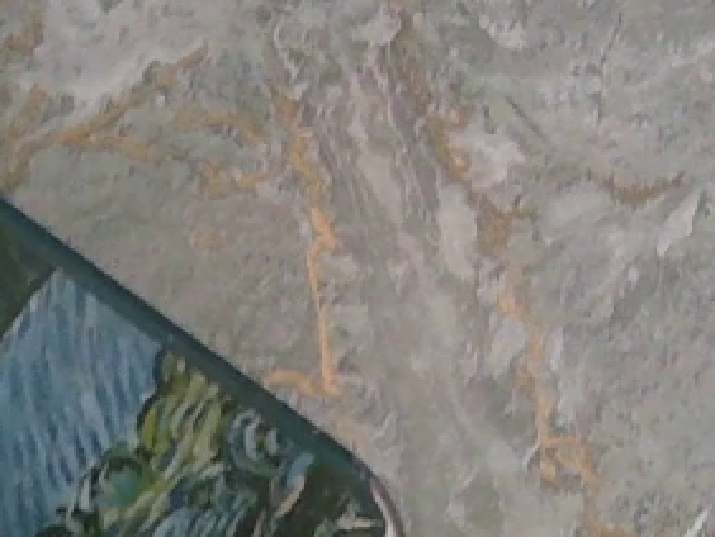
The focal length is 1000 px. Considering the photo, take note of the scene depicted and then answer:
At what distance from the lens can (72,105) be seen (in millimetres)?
178

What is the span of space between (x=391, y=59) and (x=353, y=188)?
2.7cm

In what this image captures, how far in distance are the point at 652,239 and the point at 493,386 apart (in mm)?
44

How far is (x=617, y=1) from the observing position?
20.3 cm

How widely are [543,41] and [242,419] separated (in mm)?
125

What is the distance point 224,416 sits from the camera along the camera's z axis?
0.10m

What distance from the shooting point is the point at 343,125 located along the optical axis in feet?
0.61

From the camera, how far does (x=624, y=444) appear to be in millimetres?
187

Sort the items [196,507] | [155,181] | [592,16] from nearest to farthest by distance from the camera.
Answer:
1. [196,507]
2. [155,181]
3. [592,16]

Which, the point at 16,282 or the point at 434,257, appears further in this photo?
the point at 434,257

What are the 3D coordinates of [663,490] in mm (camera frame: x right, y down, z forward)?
(57, 42, 187)

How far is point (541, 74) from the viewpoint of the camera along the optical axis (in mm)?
197

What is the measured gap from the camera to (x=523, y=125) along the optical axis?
19.4 cm

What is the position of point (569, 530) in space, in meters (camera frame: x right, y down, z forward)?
(0.039, 0.048, 0.182)

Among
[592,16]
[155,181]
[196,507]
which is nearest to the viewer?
[196,507]

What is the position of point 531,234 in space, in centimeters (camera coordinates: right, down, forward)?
(3.3, -0.6, 19.1)

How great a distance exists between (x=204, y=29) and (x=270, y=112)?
0.064 feet

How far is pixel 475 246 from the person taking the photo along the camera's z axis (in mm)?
188

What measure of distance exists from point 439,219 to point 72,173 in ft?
0.22

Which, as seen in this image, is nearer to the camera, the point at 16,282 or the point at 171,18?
the point at 16,282

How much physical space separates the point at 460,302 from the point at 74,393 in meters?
0.10

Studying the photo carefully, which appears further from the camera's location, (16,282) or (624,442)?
(624,442)

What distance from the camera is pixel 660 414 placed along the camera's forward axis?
189mm
